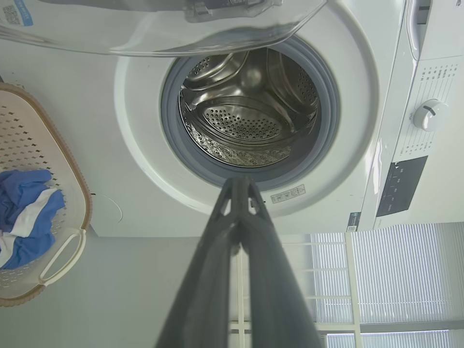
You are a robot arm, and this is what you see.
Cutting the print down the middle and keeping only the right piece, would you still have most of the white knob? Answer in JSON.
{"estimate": "yes"}
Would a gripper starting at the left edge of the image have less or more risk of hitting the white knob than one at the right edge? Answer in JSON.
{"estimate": "less"}
